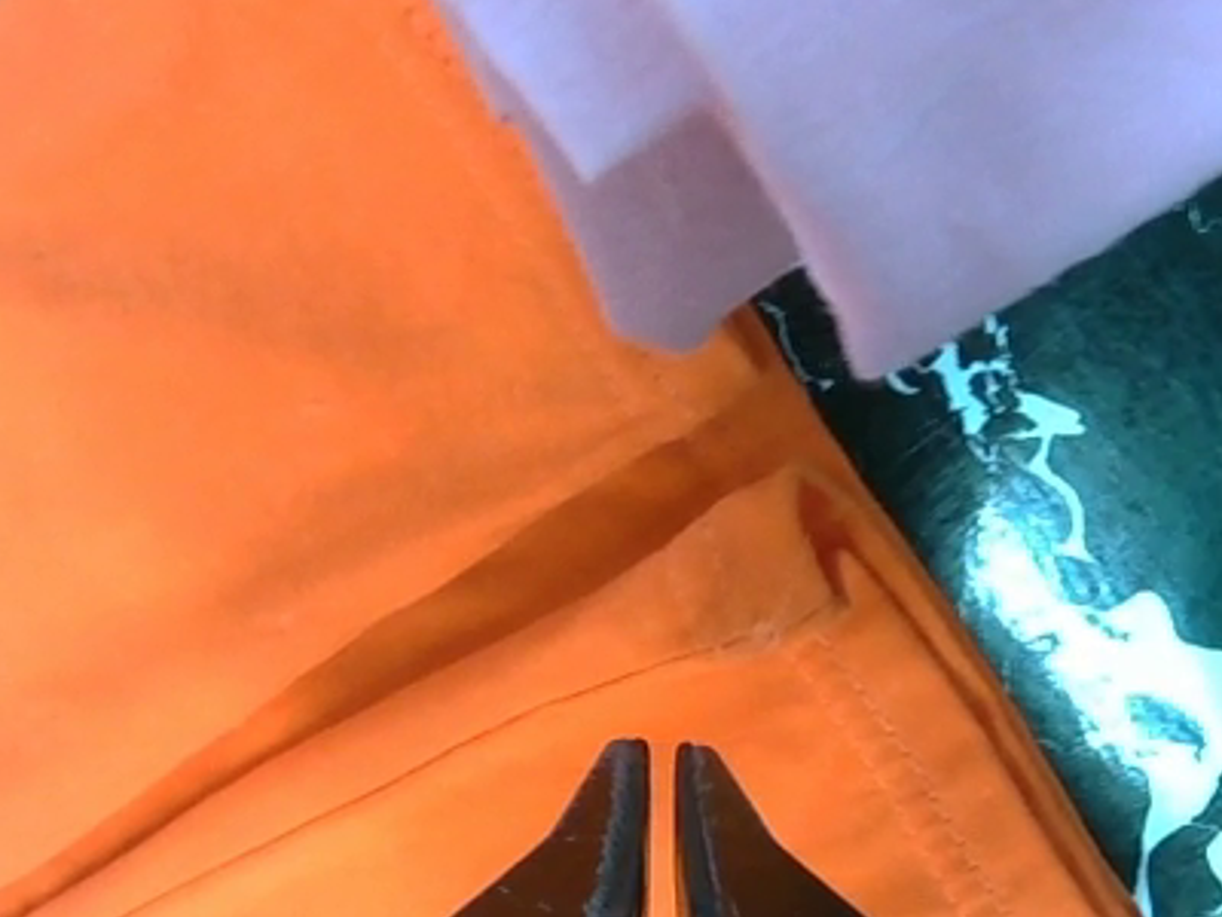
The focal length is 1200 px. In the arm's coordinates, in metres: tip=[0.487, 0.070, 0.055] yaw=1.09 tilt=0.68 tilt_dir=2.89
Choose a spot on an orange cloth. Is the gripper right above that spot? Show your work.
Orange cloth: at (203, 530)
Where the gripper would land: (701, 700)
Error right in the picture ≈ -0.080 m
Error up in the picture ≈ 0.025 m
Picture right, in the arm's axes = (cos(yaw), sin(yaw)) = (cos(1.09), sin(1.09)) = (0.462, 0.887)
Picture up, in the arm's axes = (-sin(yaw), cos(yaw)) = (-0.887, 0.462)
Move = error right × picture right + error up × picture up = -0.080 × (0.462, 0.887) + 0.025 × (-0.887, 0.462) = (-0.059, -0.059) m
Goal = tip + move = (0.487, 0.070) + (-0.059, -0.059) = (0.428, 0.011) m
Distance to move = √((-0.059)² + (-0.059)²) = 0.083 m
Lined up (within 0.02 m)? 0.083 ≥ 0.02, so no
